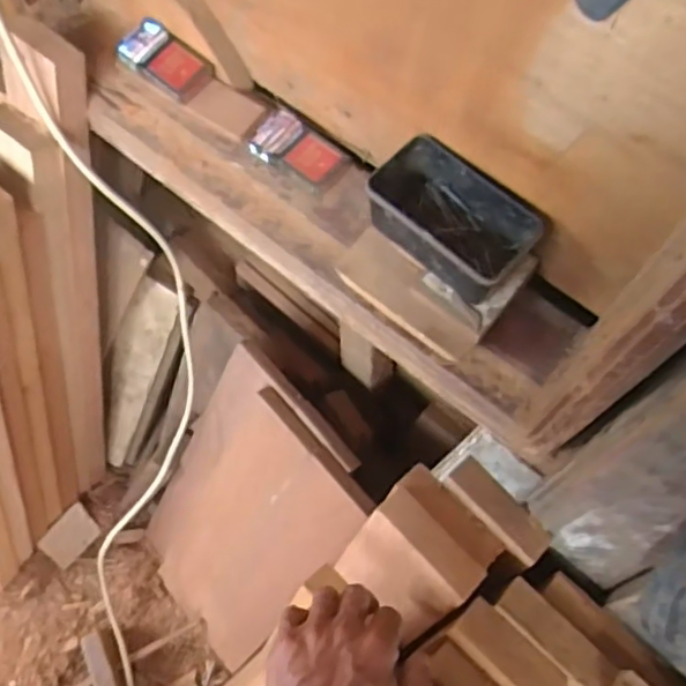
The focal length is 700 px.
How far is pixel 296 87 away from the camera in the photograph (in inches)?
27.72

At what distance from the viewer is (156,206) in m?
1.113

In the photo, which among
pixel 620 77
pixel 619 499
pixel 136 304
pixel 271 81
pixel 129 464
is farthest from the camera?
pixel 129 464

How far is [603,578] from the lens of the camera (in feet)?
2.004

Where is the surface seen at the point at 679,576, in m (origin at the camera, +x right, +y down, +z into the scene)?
(0.246, 0.171, 0.511)

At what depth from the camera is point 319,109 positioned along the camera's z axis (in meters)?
0.702

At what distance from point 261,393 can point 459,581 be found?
15.67 inches

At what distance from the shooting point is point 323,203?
2.286 ft

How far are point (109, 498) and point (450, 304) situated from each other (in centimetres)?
97.9

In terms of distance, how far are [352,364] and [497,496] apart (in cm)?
32.7

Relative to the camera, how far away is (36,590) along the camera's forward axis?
1.253m

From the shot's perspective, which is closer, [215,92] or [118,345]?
[215,92]

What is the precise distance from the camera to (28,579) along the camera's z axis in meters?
1.253

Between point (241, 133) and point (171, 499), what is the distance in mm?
696

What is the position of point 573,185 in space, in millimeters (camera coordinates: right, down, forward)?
(179, -122, 542)

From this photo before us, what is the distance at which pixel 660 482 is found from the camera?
49.7 centimetres

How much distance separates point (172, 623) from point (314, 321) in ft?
2.048

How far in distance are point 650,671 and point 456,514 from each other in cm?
20.1

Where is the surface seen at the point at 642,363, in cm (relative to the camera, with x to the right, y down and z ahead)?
(17.5, 1.2, 40.8)

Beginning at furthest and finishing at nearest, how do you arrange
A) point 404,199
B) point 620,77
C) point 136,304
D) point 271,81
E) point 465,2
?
point 136,304
point 271,81
point 404,199
point 465,2
point 620,77

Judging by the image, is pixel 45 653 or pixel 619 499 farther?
pixel 45 653

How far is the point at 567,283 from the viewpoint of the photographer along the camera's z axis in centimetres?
63.0
